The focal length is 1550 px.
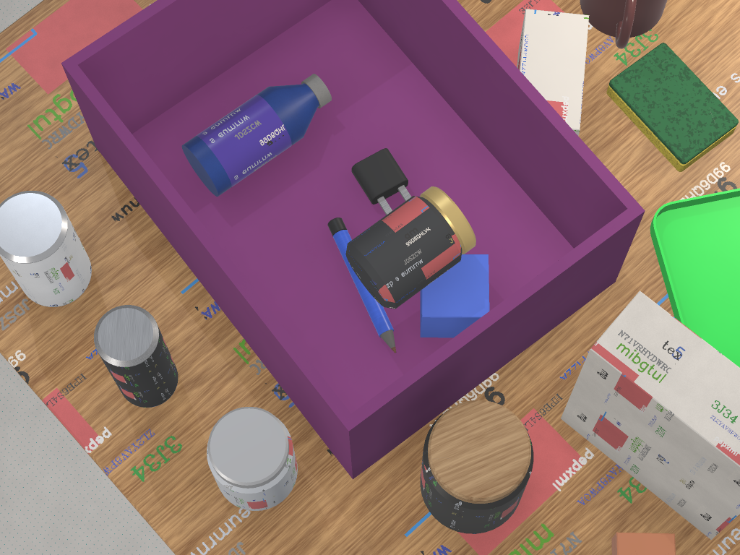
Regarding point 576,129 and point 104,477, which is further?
point 104,477

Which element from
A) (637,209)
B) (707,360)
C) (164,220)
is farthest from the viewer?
(164,220)

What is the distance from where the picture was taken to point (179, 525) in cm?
133.5

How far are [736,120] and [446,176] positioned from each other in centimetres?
27.3

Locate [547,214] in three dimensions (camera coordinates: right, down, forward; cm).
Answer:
(16.3, -5.7, 142.1)

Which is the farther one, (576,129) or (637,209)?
(576,129)

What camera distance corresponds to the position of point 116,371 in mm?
1264

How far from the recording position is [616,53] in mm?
1486

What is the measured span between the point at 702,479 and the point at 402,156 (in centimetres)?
42.5

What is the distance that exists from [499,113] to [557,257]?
14.7 cm

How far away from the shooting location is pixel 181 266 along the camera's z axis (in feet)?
4.64

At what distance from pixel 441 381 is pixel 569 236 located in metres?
0.22

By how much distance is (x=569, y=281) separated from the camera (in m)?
1.28

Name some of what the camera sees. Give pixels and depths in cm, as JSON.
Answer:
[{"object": "sponge", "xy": [672, 107], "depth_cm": 144.0}]

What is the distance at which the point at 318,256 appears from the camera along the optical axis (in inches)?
55.70

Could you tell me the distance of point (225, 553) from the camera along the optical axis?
52.20 inches

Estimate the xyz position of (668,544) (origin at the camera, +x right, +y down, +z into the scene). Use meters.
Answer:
(0.249, 0.223, 1.294)

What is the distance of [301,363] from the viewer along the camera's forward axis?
1.21 m
